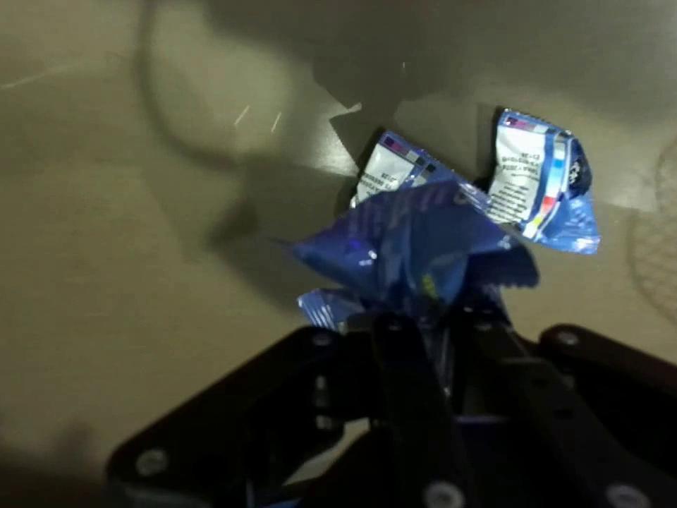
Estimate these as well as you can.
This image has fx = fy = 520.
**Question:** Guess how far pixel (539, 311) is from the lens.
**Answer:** 13.4 inches.

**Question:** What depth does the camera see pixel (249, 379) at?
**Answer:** 4.1 inches.

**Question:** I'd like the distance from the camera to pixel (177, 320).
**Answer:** 13.8 inches.

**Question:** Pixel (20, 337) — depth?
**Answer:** 14.2 inches.

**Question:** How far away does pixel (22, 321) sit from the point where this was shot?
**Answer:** 13.9 inches.

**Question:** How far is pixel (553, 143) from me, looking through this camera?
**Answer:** 10.5 inches.

